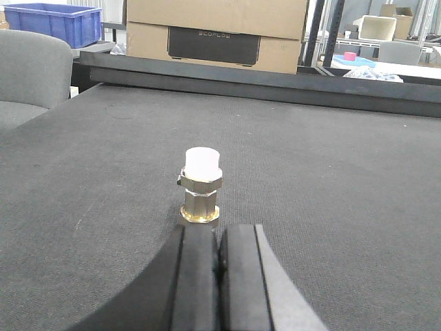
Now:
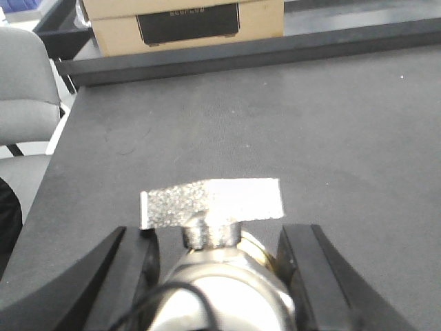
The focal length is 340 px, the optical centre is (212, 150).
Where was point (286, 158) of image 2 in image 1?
[288, 146]
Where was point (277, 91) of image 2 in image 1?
[283, 113]
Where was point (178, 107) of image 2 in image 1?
[184, 106]
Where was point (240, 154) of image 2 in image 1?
[240, 137]
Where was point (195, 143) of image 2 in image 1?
[195, 124]
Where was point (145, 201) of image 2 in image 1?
moved
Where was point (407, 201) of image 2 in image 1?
[418, 189]
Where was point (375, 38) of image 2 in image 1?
[380, 95]
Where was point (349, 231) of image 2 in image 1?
[353, 196]
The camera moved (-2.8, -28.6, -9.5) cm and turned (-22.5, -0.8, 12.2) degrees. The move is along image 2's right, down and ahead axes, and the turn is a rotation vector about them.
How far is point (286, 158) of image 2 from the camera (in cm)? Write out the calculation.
In image 1: (288, 146)
Lens distortion: small
With the camera's turn undone = (288, 146) rotated by (22.5, 0.8, -12.2) degrees = (283, -14)
Shift in y = -14 − 158 = -172 px
Pixels from centre = -14 − 150 = -164 px
Depth = (focal length × move down − pixels from centre × move ahead) / shift = (340 × (-28.6) − (-164) × (-9.5)) / (-172) = (-9724 − 1558) / (-172) = -11282 / (-172) = 65.6 cm
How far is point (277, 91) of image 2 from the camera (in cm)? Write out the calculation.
In image 1: (283, 113)
Lens distortion: small
With the camera's turn undone = (283, 113) rotated by (22.5, 0.8, -12.2) degrees = (272, -54)
Shift in y = -54 − 91 = -145 px
Pixels from centre = -54 − 150 = -204 px
Depth = (focal length × move down − pixels from centre × move ahead) / shift = (340 × (-28.6) − (-204) × (-9.5)) / (-145) = (-9724 − 1938) / (-145) = -11662 / (-145) = 80.4 cm
